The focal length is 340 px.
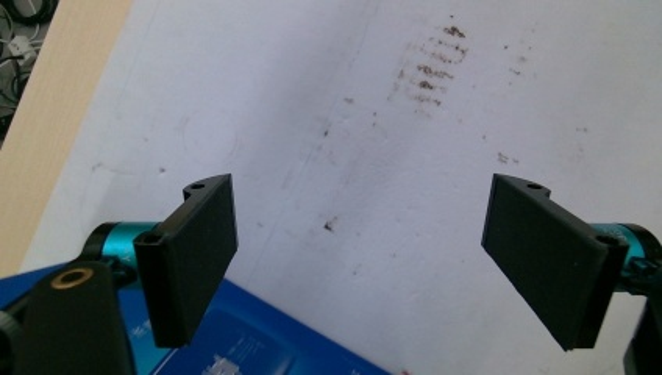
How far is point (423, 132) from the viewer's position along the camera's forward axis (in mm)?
264

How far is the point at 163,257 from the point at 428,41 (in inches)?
10.07

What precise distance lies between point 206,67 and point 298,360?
250 mm

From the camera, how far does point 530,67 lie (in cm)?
25.2

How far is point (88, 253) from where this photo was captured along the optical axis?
7.7 centimetres

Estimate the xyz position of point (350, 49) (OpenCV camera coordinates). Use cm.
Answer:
(1.5, -11.1, 27.1)

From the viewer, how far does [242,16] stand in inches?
11.15

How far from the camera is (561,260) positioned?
76mm

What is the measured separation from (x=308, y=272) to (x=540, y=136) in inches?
8.20

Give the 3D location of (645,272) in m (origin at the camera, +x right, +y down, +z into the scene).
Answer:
(0.067, 0.018, 0.071)

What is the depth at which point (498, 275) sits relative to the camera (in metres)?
0.259

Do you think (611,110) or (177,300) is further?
(611,110)

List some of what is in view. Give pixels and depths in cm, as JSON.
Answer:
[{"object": "box", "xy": [258, 338], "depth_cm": 26.1}]

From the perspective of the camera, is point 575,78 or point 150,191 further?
point 150,191

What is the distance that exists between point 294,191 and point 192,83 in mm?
129

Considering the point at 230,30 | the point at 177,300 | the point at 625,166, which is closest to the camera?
the point at 177,300

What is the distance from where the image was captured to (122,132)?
30.3 cm

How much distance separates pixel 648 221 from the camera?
24.4 centimetres
